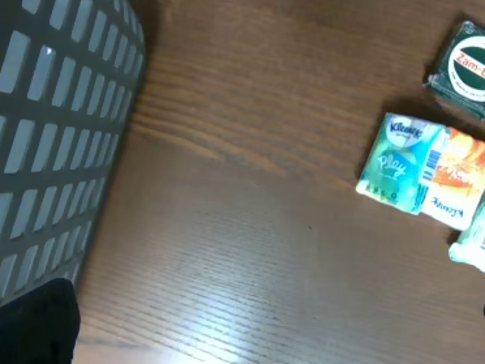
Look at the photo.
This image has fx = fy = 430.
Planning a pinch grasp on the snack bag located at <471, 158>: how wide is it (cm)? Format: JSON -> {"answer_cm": 4.3}
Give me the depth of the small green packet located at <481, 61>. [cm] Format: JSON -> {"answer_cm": 35.8}
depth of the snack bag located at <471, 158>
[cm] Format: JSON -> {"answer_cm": 35.1}
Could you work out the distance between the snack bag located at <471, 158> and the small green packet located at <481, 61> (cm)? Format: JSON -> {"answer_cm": 8.3}
